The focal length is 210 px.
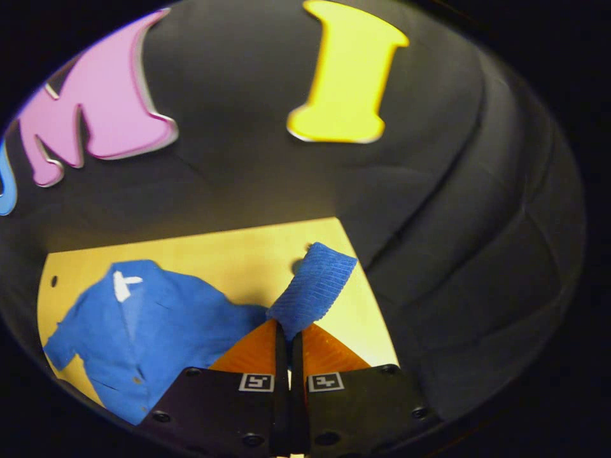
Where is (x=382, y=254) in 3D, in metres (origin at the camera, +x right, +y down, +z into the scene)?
(0.346, 0.126, 0.853)

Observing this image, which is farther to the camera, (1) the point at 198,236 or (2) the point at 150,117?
(1) the point at 198,236

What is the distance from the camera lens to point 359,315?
373mm

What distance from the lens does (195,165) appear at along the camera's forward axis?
273 millimetres

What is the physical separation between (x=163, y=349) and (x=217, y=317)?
0.478 ft

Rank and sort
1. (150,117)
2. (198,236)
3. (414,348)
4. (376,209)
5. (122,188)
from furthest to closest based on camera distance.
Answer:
(414,348), (376,209), (198,236), (122,188), (150,117)

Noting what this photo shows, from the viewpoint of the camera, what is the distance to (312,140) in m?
0.296

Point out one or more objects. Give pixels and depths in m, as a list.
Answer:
- blue button-up shirt [147, 331]: 0.271 m
- yellow table [224, 254]: 0.442 m

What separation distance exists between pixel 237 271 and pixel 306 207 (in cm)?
22.8

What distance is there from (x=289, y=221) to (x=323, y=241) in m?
0.103

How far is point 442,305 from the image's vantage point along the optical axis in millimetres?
633

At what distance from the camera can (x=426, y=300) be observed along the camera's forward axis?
2.315ft

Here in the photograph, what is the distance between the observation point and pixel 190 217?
392 millimetres

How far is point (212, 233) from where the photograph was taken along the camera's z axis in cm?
47.8

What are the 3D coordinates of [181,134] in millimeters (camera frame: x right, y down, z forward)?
(-165, -151, 213)

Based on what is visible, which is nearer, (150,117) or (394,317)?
(150,117)

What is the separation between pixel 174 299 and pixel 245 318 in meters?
0.158

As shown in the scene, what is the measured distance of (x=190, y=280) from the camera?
0.367 m
